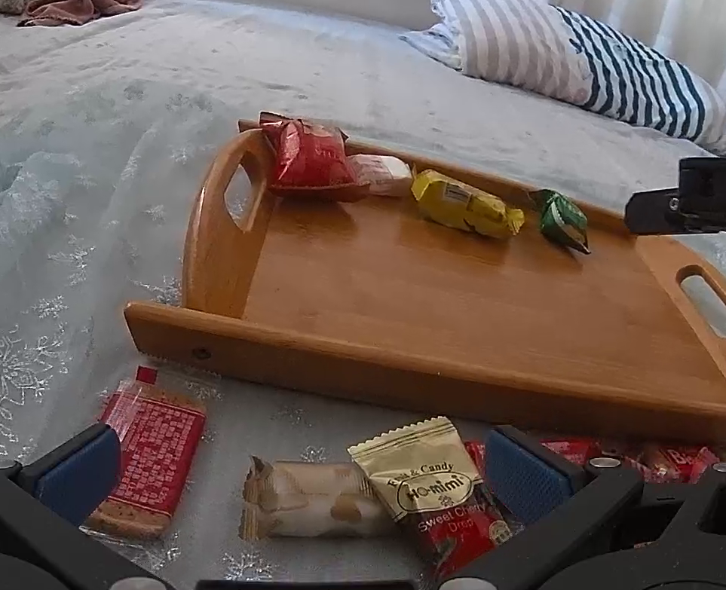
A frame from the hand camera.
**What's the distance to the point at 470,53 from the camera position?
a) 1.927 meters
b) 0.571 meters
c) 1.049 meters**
c) 1.049 meters

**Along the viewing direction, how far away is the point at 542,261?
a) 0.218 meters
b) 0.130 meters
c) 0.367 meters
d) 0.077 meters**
c) 0.367 meters

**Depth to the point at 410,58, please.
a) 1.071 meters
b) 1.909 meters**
a) 1.071 meters

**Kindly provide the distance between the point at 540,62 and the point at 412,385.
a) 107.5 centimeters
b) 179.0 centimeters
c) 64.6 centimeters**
a) 107.5 centimeters

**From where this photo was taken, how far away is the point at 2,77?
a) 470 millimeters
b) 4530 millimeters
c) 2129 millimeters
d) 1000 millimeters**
a) 470 millimeters

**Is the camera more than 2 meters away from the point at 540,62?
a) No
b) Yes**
a) No

